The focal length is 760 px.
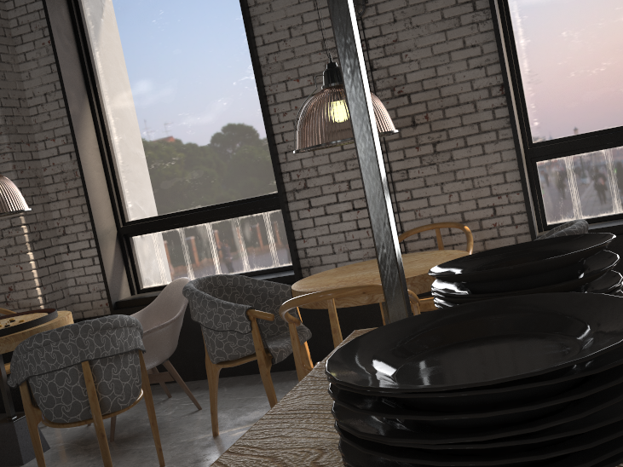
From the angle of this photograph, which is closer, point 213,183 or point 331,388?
point 331,388

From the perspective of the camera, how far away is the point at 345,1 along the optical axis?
1.36 meters

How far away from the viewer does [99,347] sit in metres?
3.43

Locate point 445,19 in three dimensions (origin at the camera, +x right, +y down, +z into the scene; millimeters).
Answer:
(858, -1374, 4821)

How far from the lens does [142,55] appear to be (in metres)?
5.89

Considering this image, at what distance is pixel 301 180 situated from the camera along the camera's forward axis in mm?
5291

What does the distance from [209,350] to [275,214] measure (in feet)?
6.03

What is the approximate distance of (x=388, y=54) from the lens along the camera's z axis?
16.3 feet

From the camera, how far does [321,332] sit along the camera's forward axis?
535 cm

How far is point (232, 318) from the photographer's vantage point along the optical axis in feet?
12.7

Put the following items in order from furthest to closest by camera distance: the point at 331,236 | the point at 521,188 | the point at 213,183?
the point at 213,183, the point at 331,236, the point at 521,188

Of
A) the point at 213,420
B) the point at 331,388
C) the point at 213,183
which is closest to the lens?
the point at 331,388

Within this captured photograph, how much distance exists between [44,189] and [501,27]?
143 inches

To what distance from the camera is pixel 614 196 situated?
4908 millimetres

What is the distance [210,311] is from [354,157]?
1.73 m

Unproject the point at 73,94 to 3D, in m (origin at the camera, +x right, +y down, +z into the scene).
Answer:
(-1.83, -1.07, 5.83)

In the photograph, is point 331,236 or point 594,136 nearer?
point 594,136

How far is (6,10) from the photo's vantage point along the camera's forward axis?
19.3 ft

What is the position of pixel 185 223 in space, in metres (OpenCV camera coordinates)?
(-0.99, -0.08, 5.92)

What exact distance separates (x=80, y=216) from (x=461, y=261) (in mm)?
5189

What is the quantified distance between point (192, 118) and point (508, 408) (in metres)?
5.44

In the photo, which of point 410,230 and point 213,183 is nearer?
point 410,230

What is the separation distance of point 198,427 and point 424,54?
2.75 m
